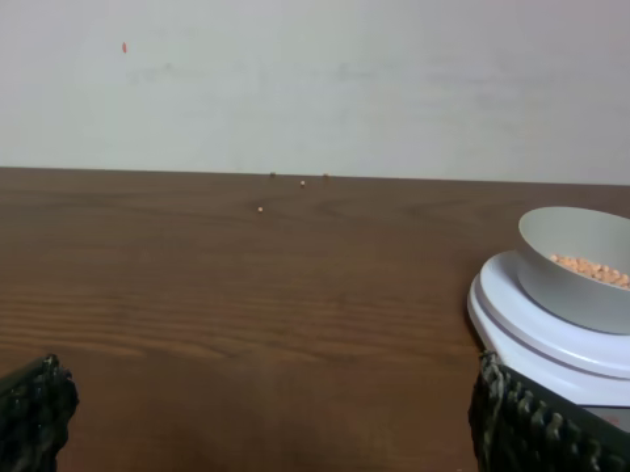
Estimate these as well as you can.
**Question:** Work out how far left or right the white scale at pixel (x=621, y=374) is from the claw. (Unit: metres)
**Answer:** 0.225 m right

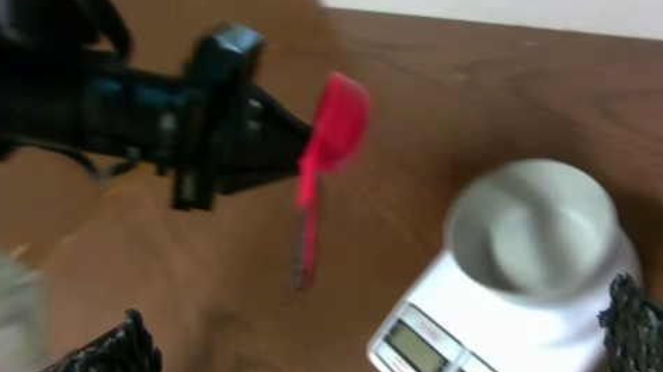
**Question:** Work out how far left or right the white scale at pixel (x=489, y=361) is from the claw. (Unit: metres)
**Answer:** 0.094 m right

